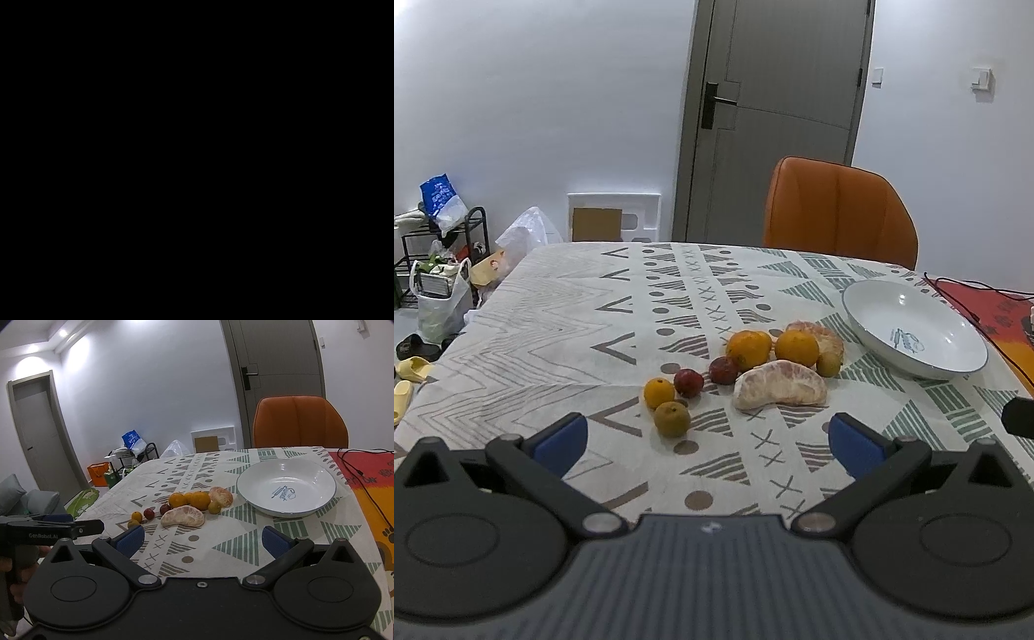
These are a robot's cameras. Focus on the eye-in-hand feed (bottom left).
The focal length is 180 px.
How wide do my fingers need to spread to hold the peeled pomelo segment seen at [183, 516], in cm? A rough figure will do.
4 cm.
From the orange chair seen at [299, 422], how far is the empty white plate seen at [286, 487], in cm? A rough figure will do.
55 cm.
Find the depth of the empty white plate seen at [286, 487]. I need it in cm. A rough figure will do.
37 cm.
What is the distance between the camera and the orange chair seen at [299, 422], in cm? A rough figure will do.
75 cm.
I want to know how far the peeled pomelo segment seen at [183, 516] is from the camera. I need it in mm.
350 mm.
